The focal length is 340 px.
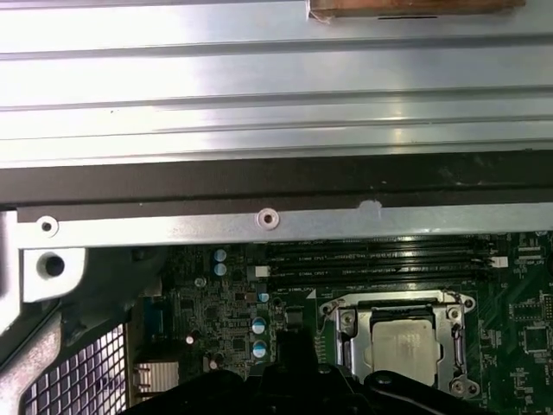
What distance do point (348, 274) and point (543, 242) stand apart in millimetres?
134

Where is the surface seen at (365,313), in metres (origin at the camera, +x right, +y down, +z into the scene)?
(0.058, 0.065, 0.217)

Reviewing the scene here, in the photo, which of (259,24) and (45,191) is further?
(259,24)

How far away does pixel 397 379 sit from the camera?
0.11 m

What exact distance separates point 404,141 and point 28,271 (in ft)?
0.81

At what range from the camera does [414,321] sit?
0.709ft

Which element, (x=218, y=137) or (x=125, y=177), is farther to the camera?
(x=218, y=137)

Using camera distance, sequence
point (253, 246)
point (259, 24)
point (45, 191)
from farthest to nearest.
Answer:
point (259, 24)
point (253, 246)
point (45, 191)

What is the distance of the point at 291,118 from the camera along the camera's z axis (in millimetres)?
256

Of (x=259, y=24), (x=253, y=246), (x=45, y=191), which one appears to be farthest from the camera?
(x=259, y=24)

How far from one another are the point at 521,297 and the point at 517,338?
0.088 feet

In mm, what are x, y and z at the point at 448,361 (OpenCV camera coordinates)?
(110, 96, 216)

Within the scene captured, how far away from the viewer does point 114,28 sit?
0.820 ft

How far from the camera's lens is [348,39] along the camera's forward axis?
0.25 m

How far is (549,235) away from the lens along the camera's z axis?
0.746 ft

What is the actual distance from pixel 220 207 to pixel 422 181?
4.5 cm

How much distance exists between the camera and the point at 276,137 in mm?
257

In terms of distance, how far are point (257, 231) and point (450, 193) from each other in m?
0.04

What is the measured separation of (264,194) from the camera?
7.6cm

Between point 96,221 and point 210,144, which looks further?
point 210,144

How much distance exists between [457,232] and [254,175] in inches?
1.87

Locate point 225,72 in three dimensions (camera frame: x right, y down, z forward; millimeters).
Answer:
(-36, -103, 253)

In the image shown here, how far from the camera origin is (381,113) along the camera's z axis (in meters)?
0.26
